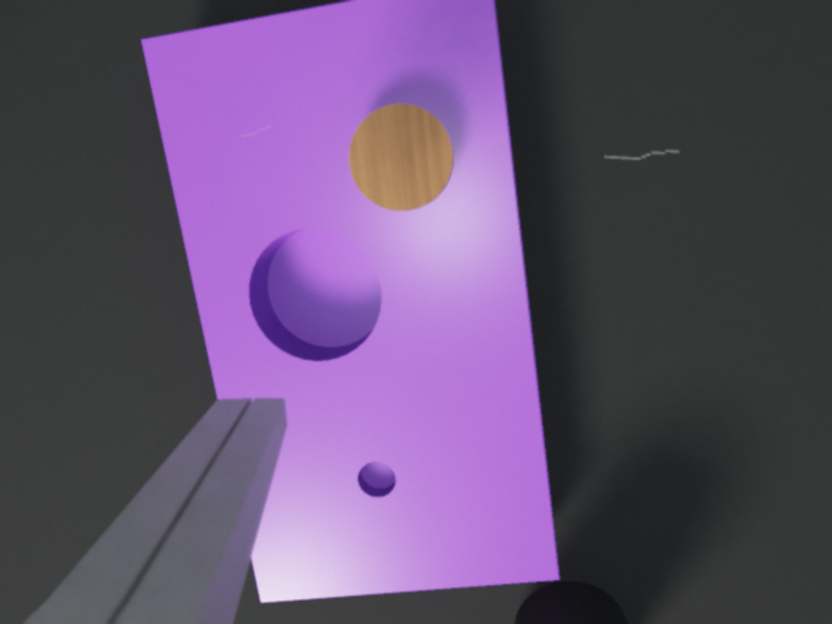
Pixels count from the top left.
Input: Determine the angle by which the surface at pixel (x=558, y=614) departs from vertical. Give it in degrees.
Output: 2 deg
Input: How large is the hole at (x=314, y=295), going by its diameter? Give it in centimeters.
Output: 4 cm
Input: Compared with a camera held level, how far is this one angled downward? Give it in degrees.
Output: 78 deg
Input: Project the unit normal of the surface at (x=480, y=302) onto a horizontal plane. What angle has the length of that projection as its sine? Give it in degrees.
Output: 0 deg
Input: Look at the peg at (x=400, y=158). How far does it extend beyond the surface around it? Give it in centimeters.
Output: 1 cm
